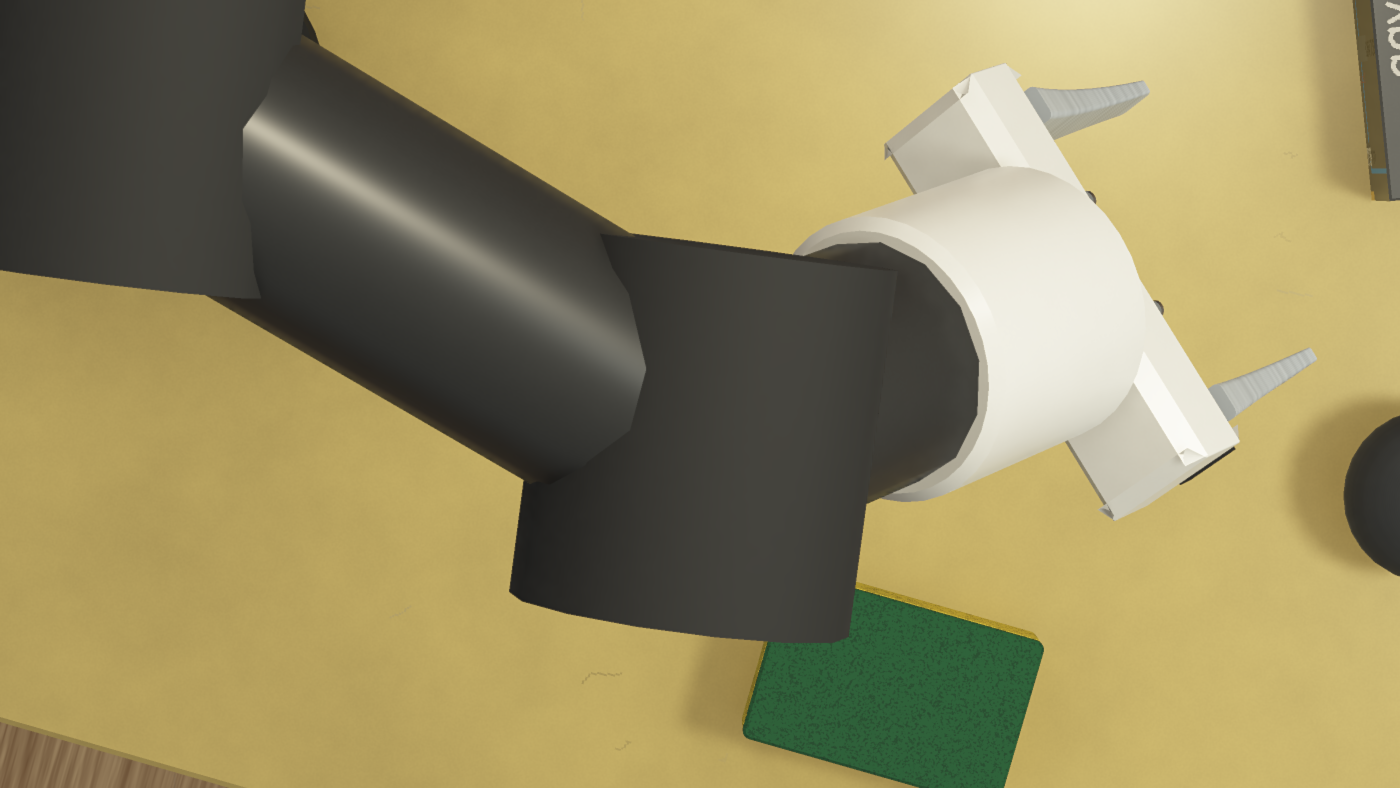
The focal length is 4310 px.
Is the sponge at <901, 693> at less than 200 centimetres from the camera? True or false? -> true
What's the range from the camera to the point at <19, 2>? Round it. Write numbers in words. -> ninety-three centimetres
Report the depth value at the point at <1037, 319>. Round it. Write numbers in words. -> one hundred six centimetres
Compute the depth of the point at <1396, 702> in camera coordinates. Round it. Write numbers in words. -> one hundred forty-four centimetres
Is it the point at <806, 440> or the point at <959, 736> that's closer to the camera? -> the point at <806, 440>
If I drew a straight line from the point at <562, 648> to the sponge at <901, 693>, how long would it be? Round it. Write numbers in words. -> twelve centimetres
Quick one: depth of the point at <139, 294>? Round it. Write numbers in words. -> one hundred forty-three centimetres
